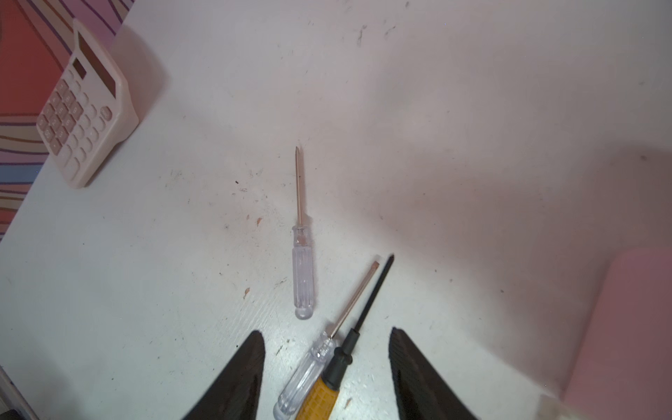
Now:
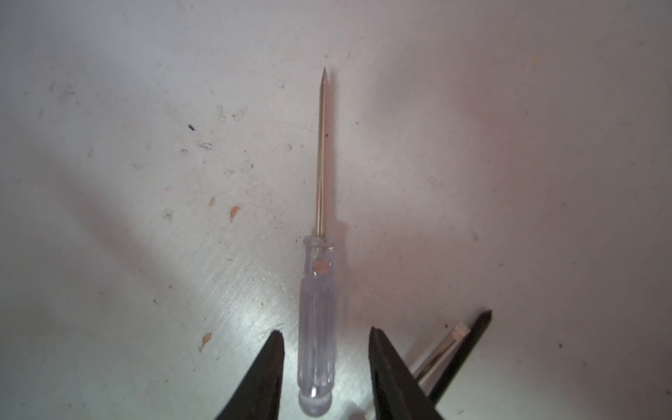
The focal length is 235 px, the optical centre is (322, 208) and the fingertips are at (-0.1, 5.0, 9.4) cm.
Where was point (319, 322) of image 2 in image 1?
[303, 269]
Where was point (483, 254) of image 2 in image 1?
[386, 225]
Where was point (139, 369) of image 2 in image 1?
[212, 313]
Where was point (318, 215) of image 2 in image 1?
[298, 214]
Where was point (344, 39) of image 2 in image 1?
[306, 131]
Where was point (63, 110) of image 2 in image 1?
[177, 182]
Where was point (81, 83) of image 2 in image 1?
[185, 169]
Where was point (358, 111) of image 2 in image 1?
[316, 163]
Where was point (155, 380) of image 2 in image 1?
[220, 319]
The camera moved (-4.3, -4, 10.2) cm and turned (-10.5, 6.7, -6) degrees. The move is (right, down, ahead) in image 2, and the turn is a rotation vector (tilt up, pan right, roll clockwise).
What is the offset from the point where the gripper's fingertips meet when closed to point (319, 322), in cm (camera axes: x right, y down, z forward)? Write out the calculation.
Same point in image 1: (303, 269)
Lens distortion: small
Corrected for the turn = (303, 269) rotated by (10.5, -6.7, 6) degrees = (272, 222)
Disparity in y = 222 - 322 = -100 px
Pixels from centre = 222 - 208 = 14 px
Depth = (focal length * move down - pixels from centre * move ahead) / disparity = (235 * (-4) - 14 * 10.2) / (-100) = (-940 - 142.8) / (-100) = -1082.8 / (-100) = 10.8 cm
Right of the camera ~ -0.2 cm
Down from the camera ~ 4.9 cm
From the fingertips = (right, down, depth) - fingertips = (-0.2, 4.9, 10.8) - (-0.1, 5.0, 9.4) = (-0.1, -0.1, 1.4) cm
Between the fingers? maybe
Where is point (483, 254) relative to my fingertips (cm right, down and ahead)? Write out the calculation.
Same point in image 1: (386, 225)
Lens distortion: small
Corrected for the turn = (386, 225) rotated by (10.5, -6.7, 6) degrees = (357, 187)
Disparity in x = 357 - 483 = -126 px
Pixels from centre = 357 - 322 = 35 px
Depth = (focal length * move right - pixels from centre * move ahead) / disparity = (235 * (-4.3) - 35 * 10.2) / (-126) = (-1010.5 - 357) / (-126) = -1367.5 / (-126) = 10.9 cm
Right of the camera = (x - centre x) * depth / focal length = (483 - 322) * 10.9 / 235 = 7.5 cm
Down from the camera = (y - centre y) * depth / focal length = (254 - 208) * 10.9 / 235 = 2.1 cm
From the fingertips = (right, down, depth) - fingertips = (7.5, 2.1, 10.9) - (-0.1, 5.0, 9.4) = (7.6, -2.9, 1.5) cm
Between the fingers? no
